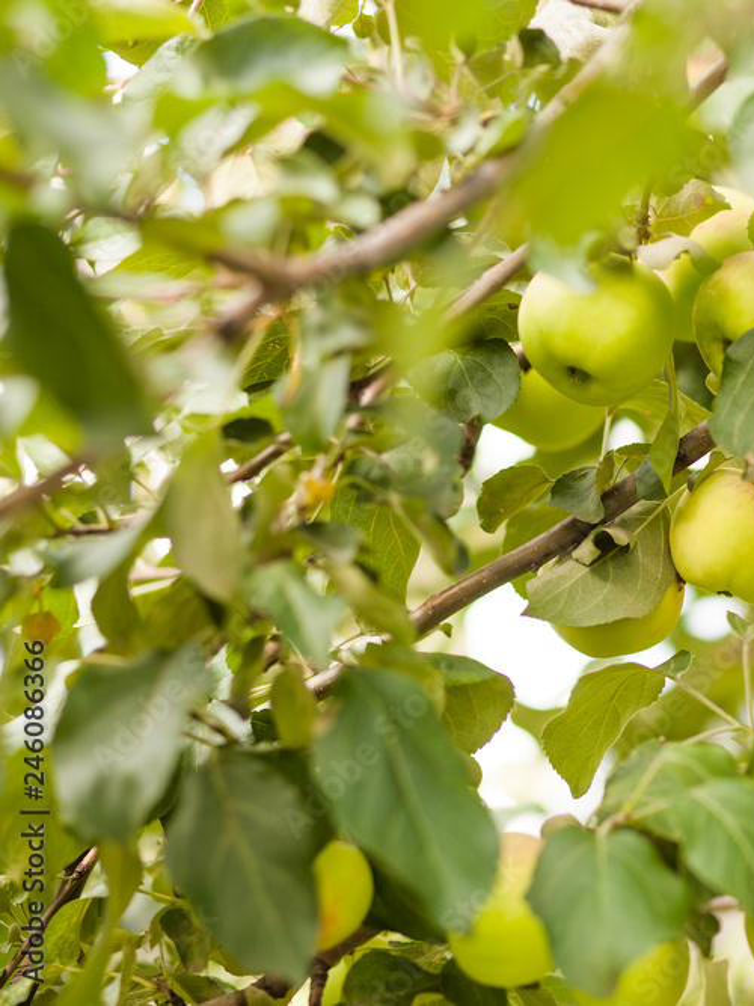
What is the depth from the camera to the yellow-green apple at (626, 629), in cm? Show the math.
Opposite edges: (554, 631), (685, 583)
True span across the line of sight ≈ 5.3 cm
Span in pixels = √((685 - 554)² + (631 - 583)²) = 140 px
Focal length ≈ 4800 px
Depth = focal length × true span / span in pixels = 4800 × 5.3 / 140 = 181.7 cm
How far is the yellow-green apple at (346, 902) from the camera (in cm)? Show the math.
Opposite edges: (336, 839), (342, 941)
True span across the line of sight ≈ 3.6 cm
Span in pixels = √((342 - 336)² + (941 - 839)²) = 102 px
Depth = focal length × true span / span in pixels = 4800 × 3.6 / 102 = 169.4 cm
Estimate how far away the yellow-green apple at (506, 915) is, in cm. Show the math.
Opposite edges: (503, 833), (518, 986)
True span across the line of sight ≈ 5.5 cm
Span in pixels = √((518 - 503)² + (986 - 833)²) = 154 px
Depth = focal length × true span / span in pixels = 4800 × 5.5 / 154 = 171.4 cm
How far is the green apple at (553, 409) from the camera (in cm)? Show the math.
Opposite edges: (520, 378), (602, 424)
True span across the line of sight ≈ 3.6 cm
Span in pixels = √((602 - 520)² + (424 - 378)²) = 94 px
Depth = focal length × true span / span in pixels = 4800 × 3.6 / 94 = 183.8 cm
